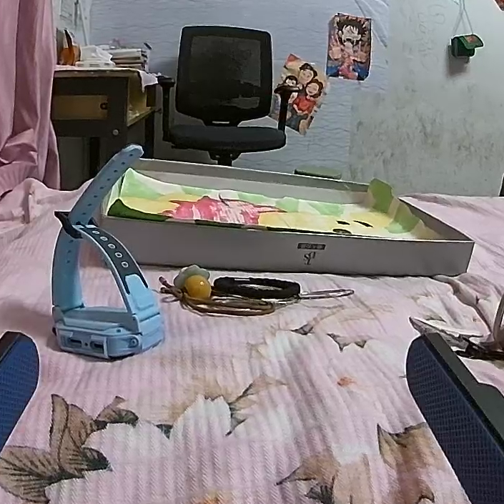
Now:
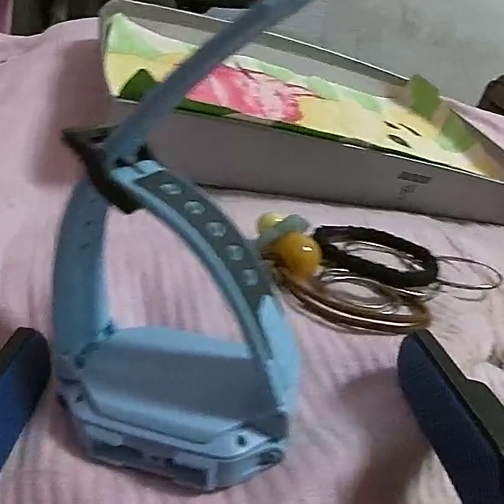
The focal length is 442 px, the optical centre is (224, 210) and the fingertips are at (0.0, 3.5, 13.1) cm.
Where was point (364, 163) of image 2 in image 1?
[270, 241]
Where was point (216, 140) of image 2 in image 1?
[164, 236]
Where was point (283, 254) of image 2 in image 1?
[187, 287]
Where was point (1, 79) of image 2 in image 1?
[46, 217]
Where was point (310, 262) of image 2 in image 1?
[205, 290]
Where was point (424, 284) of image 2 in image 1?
[282, 297]
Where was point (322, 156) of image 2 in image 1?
[238, 241]
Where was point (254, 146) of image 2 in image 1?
[187, 239]
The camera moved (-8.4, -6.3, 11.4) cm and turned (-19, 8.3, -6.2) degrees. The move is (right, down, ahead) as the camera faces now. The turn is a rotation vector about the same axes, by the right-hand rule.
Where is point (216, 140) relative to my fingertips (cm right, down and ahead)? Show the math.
Same point in image 1: (164, 236)
Lens distortion: small
Without the rotation = (164, 236) rotated by (19, -8.3, 6.2) degrees = (98, 74)
Shift in x = 98 - 216 = -118 px
Pixels from centre = 98 - 224 = -126 px
Depth = (focal length * move right - pixels from centre * move ahead) / shift = (442 * (-8.4) - (-126) * 11.4) / (-118) = (-3712.8 - (-1436.4)) / (-118) = -2276.4 / (-118) = 19.3 cm
Right of the camera = (x - centre x) * depth / focal length = (216 - 224) * 19.3 / 442 = -0.3 cm
Down from the camera = (y - centre y) * depth / focal length = (140 - 210) * 19.3 / 442 = -3.1 cm
Offset = (right, down, depth) - fingertips = (-0.3, -3.1, 19.3) - (0.0, 3.5, 13.1) = (-0.3, -6.6, 6.2) cm
Would closing now pinch that exact spot? no
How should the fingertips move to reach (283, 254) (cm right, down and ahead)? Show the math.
Same point in image 1: (187, 287)
Lens distortion: small
Without the rotation = (187, 287) rotated by (19, -8.3, 6.2) degrees = (121, 131)
Shift in x = 121 - 283 = -162 px
Pixels from centre = 121 - 224 = -103 px
Depth = (focal length * move right - pixels from centre * move ahead) / shift = (442 * (-8.4) - (-103) * 11.4) / (-162) = (-3712.8 - (-1174.2)) / (-162) = -2538.6 / (-162) = 15.7 cm
Right of the camera = (x - centre x) * depth / focal length = (283 - 224) * 15.7 / 442 = 2.1 cm
Down from the camera = (y - centre y) * depth / focal length = (254 - 210) * 15.7 / 442 = 1.6 cm
Offset = (right, down, depth) - fingertips = (2.1, 1.6, 15.7) - (0.0, 3.5, 13.1) = (2.1, -1.9, 2.6) cm
Would closing now pinch that exact spot? no
